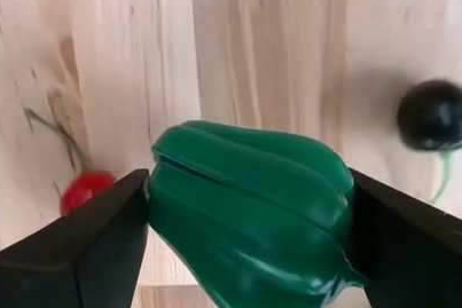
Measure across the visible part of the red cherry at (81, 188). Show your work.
Real size ~ 1.9 cm
Edge pixels: (61, 203), (107, 172)
Size in the image = sqrt((107 - 61)**2 + (203 - 172)**2) = 55 px
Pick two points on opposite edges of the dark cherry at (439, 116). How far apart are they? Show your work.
Real size ~ 2.3 cm
Edge pixels: (439, 80), (439, 150)
Size in the image = 150 - 80 = 70 px
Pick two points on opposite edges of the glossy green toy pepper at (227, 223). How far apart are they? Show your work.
Real size ~ 4.9 cm
Edge pixels: (150, 223), (351, 223)
Size in the image = 351 - 150 = 201 px
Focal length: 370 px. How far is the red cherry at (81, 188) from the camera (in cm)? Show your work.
Distance = focal length * real size / size in the image = 370 * 1.9 / 55 = 12.8 cm
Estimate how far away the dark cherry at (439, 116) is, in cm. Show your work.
Distance = focal length * real size / size in the image = 370 * 2.3 / 70 = 12.2 cm
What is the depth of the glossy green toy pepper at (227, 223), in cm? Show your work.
Distance = focal length * real size / size in the image = 370 * 4.9 / 201 = 9.0 cm
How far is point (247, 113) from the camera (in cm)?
14.0
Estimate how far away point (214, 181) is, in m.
0.089
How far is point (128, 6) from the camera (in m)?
0.131
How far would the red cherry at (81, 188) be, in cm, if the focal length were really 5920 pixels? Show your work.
Distance = focal length * real size / size in the image = 5920 * 1.9 / 55 = 204.5 cm
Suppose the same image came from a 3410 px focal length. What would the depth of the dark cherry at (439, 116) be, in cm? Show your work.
Distance = focal length * real size / size in the image = 3410 * 2.3 / 70 = 112.0 cm
